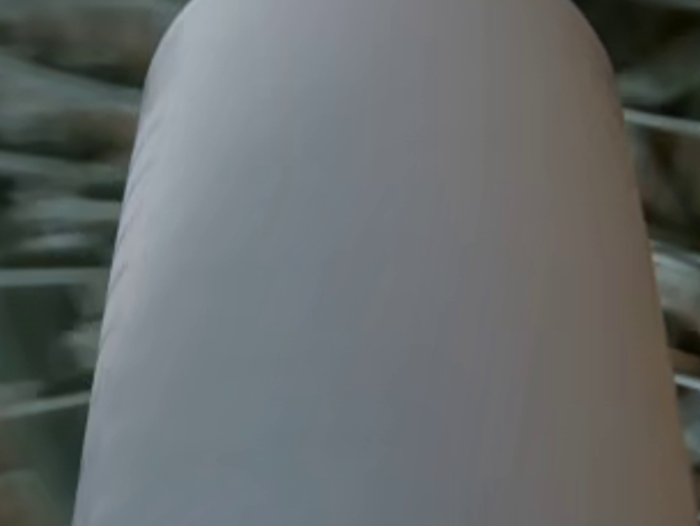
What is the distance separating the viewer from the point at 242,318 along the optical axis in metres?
0.070

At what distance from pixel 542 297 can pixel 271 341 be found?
2.7 cm

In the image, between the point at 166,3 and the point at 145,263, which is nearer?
the point at 145,263

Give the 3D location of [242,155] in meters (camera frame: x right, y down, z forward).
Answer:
(-0.011, -0.011, 0.080)

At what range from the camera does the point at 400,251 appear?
0.231 ft

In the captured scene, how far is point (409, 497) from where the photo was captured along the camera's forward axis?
0.060 meters

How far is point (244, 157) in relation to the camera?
0.079 meters

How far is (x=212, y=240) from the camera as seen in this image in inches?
3.00

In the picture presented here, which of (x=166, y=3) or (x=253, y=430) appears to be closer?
(x=253, y=430)

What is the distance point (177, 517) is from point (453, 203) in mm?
39

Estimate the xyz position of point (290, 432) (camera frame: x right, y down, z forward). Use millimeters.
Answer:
(-5, 14, 63)

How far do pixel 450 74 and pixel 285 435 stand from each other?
0.043 metres

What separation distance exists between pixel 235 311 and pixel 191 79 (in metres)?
0.035

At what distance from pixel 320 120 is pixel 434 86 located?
0.013 meters

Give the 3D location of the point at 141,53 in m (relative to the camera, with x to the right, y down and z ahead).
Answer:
(-0.088, -0.088, 0.326)

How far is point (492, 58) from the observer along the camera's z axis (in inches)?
3.35

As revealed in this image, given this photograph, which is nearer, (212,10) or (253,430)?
(253,430)

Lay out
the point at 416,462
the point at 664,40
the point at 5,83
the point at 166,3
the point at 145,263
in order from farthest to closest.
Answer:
the point at 5,83, the point at 166,3, the point at 664,40, the point at 145,263, the point at 416,462

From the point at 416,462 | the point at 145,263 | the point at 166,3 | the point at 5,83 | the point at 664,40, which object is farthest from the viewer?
the point at 5,83

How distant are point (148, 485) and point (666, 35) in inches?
8.54

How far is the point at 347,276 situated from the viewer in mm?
69

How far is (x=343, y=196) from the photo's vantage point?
7.4 centimetres

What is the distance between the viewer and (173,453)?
6.7 cm
